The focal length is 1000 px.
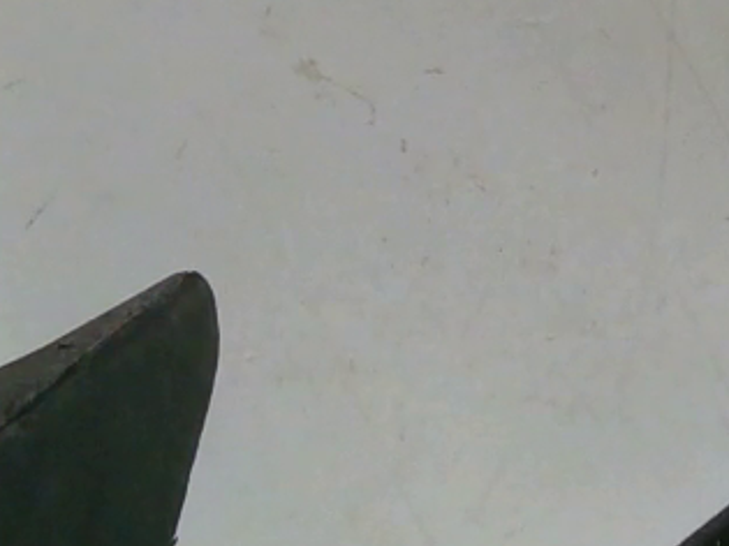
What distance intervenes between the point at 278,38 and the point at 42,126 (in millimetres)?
100

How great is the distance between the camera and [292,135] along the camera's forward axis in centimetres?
42.6

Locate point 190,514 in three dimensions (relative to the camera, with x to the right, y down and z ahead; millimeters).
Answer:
(-65, 92, 408)

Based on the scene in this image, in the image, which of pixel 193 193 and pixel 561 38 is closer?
pixel 193 193

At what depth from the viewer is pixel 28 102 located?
1.326 ft

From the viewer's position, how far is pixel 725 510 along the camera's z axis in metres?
0.463

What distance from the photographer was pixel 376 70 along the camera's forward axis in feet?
1.429

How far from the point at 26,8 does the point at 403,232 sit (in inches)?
6.92

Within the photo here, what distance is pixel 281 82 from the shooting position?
427 mm

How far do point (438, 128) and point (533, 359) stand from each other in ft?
0.366

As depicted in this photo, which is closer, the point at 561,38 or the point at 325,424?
the point at 325,424

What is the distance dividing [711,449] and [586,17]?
0.215 meters

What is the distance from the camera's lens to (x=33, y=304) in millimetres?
400

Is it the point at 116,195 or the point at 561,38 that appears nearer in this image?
the point at 116,195

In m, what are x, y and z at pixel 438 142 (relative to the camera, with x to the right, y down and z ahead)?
(0.034, -0.058, 0.440)

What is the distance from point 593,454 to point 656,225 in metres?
0.111

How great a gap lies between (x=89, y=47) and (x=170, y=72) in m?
0.032

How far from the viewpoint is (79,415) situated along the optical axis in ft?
0.359

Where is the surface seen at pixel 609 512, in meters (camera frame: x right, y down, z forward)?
(0.111, 0.107, 0.447)

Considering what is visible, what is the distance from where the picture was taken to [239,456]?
41.3 cm

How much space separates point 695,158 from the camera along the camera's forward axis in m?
0.469
